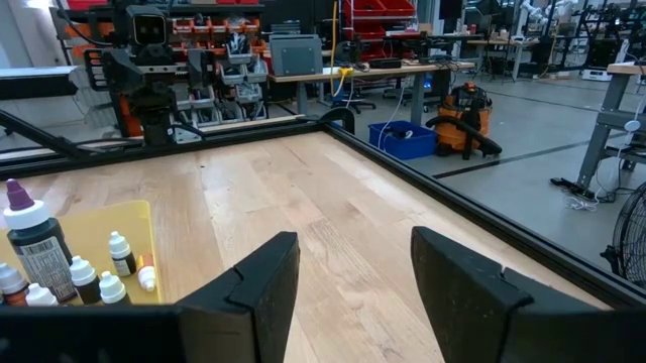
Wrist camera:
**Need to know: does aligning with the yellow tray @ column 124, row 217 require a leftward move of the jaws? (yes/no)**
Yes

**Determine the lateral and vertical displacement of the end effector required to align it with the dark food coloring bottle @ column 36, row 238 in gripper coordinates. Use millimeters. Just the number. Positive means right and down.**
(-250, 82)

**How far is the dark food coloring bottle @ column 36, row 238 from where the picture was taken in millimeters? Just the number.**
269

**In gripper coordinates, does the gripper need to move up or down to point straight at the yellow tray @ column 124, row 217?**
down

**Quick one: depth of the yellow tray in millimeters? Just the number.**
338

